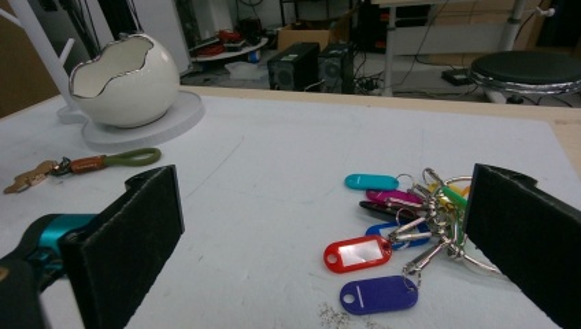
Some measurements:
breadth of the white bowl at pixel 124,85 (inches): 4.9
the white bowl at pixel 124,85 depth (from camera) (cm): 33.9
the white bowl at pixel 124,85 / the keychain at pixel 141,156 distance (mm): 84
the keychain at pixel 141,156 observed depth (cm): 35.7
